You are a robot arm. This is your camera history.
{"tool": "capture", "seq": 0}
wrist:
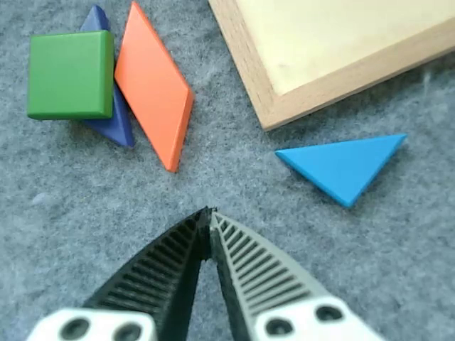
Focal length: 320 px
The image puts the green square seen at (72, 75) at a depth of 12.7 cm.
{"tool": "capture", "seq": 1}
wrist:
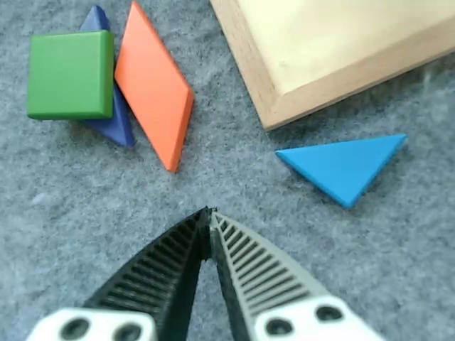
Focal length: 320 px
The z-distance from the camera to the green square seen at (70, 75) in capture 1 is 12.7 cm.
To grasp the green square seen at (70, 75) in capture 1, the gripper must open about 3.5 cm.
